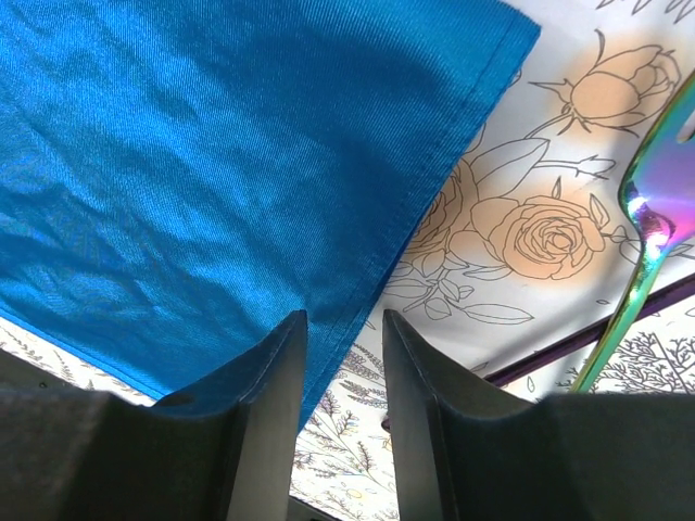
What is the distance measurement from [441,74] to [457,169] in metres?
0.025

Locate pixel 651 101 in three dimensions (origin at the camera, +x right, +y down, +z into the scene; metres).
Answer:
(0.064, -0.034, 0.089)

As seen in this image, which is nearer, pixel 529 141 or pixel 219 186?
pixel 529 141

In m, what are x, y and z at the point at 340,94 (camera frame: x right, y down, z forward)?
(-0.002, -0.043, 0.109)

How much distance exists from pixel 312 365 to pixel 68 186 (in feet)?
0.395

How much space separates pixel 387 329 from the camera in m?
0.128

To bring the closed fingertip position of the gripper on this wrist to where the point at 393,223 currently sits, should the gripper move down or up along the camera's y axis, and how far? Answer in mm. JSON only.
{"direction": "up", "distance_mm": 32}

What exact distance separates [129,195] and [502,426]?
15.7 cm

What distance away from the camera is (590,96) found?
0.092 metres

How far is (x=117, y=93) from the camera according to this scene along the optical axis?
0.133m

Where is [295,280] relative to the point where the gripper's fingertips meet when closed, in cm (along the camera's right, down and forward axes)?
(-1.7, -1.4, 0.5)

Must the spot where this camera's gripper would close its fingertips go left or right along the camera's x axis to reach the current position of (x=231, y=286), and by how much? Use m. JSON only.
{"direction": "left", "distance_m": 0.044}

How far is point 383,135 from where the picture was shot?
0.111m

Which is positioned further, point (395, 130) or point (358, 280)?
point (358, 280)

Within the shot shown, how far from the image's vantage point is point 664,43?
8.3cm

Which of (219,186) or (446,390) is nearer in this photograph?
(446,390)

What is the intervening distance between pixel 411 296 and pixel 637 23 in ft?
0.297

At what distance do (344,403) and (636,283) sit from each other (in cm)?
12.9

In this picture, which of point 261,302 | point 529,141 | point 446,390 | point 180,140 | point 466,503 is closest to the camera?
point 466,503

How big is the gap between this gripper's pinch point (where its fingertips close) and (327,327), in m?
0.015

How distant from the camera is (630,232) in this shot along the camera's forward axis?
10.6cm

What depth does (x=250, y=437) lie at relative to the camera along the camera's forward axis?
6.2 cm

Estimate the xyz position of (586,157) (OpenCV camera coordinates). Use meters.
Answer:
(0.056, -0.025, 0.099)

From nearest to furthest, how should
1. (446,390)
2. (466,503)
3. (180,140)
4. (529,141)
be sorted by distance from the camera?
1. (466,503)
2. (446,390)
3. (529,141)
4. (180,140)

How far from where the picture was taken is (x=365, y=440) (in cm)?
20.6

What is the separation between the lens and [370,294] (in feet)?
0.476

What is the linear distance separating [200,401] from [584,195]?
98mm
